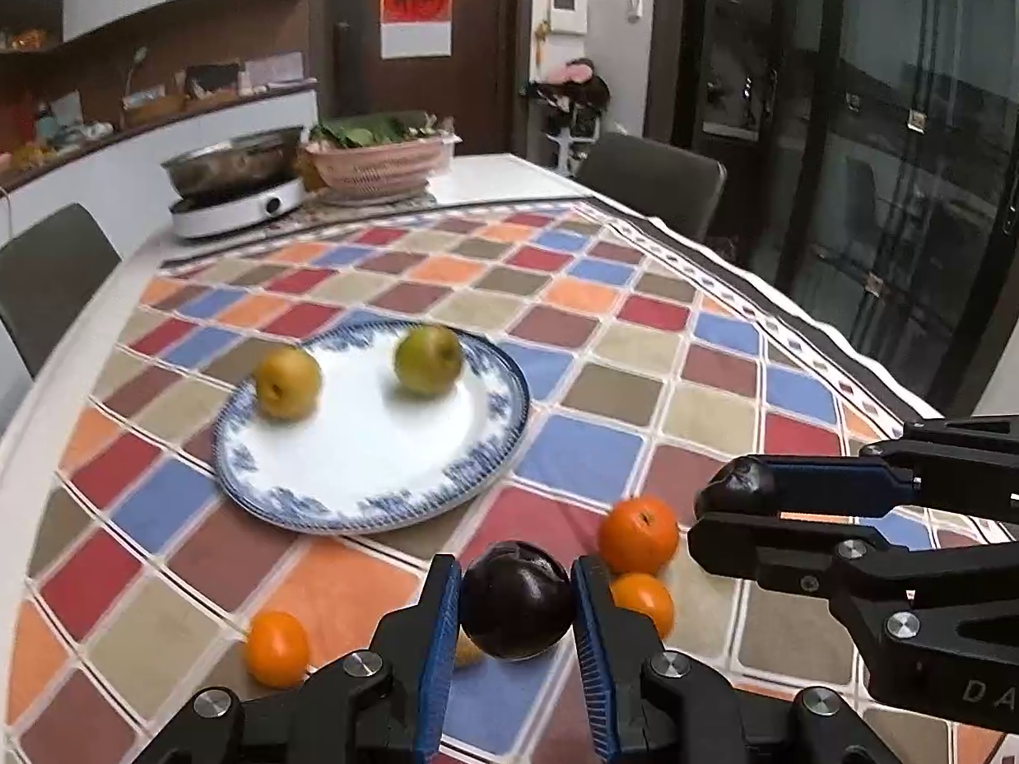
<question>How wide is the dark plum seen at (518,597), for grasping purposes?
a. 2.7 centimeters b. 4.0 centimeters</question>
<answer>a</answer>
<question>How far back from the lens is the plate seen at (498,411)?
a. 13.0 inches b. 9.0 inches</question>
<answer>a</answer>
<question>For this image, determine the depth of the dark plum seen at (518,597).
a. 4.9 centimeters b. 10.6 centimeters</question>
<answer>b</answer>
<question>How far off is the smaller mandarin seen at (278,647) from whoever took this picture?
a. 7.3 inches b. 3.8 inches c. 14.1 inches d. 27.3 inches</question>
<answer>a</answer>
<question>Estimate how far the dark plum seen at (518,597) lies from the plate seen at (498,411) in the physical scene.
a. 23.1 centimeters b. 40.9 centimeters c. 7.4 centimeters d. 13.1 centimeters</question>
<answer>a</answer>
